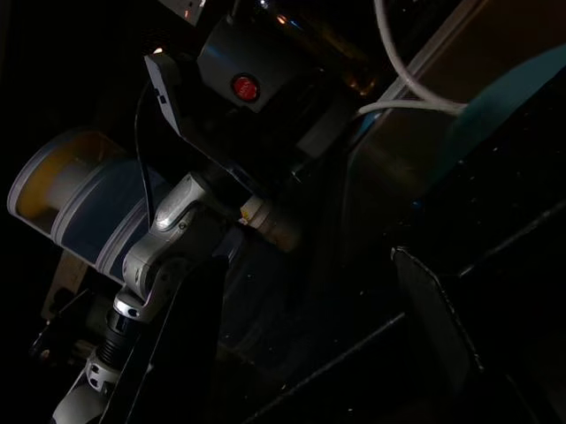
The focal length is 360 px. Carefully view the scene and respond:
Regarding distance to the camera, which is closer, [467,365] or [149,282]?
[467,365]

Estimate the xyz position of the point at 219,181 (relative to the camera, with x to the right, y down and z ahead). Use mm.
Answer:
(-50, -19, 303)

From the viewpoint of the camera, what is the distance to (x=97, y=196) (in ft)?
2.161

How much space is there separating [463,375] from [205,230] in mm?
269

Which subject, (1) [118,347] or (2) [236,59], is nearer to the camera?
(1) [118,347]

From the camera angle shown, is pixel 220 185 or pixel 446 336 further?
pixel 220 185

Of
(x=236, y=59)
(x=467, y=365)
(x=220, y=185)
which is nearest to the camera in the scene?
(x=467, y=365)

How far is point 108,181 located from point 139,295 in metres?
0.423

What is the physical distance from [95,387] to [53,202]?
41.0 centimetres

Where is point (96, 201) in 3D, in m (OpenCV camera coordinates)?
(-0.329, -0.004, 0.656)

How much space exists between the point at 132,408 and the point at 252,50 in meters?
0.554

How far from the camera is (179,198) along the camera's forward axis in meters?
0.312

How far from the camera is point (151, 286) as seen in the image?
31.1 cm

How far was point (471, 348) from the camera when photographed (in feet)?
0.225

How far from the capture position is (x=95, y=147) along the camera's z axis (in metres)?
0.685

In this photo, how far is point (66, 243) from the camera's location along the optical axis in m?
0.636

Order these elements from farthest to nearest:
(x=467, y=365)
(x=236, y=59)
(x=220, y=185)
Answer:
(x=236, y=59) → (x=220, y=185) → (x=467, y=365)

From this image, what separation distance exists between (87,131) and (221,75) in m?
0.316

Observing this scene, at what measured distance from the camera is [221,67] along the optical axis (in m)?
0.544

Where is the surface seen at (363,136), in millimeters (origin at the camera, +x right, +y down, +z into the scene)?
(117, -94, 503)

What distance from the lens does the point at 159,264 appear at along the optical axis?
1.001 ft

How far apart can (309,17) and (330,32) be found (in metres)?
0.039

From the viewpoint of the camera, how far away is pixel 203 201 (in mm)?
306
